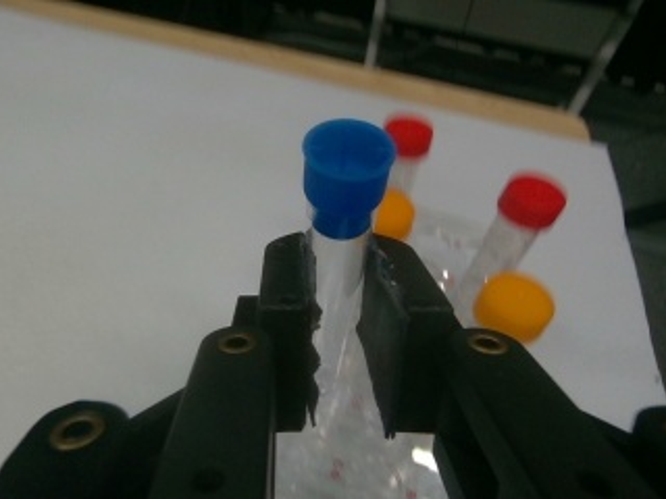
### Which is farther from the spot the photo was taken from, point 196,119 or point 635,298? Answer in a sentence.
Point 196,119 is further.

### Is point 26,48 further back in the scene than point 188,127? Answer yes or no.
yes

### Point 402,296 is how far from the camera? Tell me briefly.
Looks like 82 millimeters.

